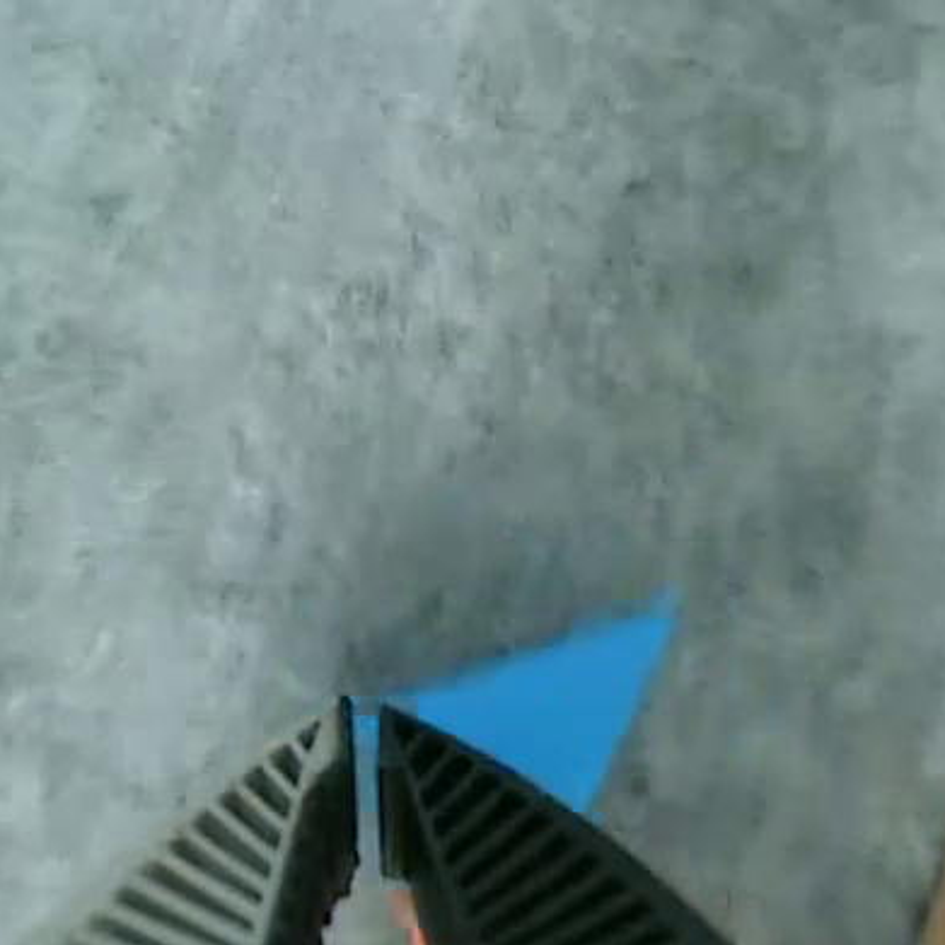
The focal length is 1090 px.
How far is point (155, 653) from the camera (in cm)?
13.4
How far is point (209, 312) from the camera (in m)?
0.133
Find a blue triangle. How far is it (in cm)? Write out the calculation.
Pixel: (552, 706)
Opposite edges: (531, 651), (589, 807)
Apparent span = √((589 - 531)² + (807 - 651)²) = 166 px
Physical span ≈ 2.1 cm
Distance = focal length × physical span / apparent span = 1090 × 2.1 / 166 = 13.8 cm
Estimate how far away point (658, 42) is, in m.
0.140
